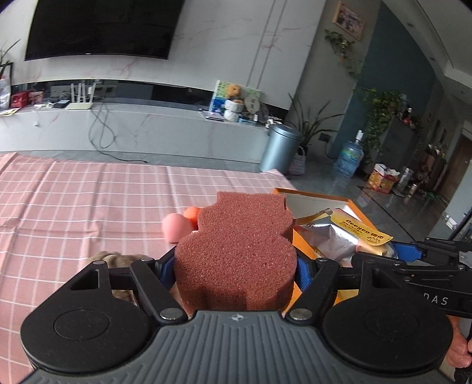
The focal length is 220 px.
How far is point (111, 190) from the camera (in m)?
0.44
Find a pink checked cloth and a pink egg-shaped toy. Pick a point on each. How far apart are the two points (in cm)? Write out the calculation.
Pink checked cloth: pixel (62, 212), depth: about 33.4 cm
Pink egg-shaped toy: pixel (176, 226), depth: about 35.6 cm
Difference across the image: about 24.4 cm
Depth difference = 35.6 - 33.4 = 2.2 cm
Straight-line distance = sqrt(difference across the image^2 + depth difference^2) = sqrt(24.4^2 + 2.2^2) = 24.5 cm
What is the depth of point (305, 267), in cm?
10.5
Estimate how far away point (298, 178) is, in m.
1.85
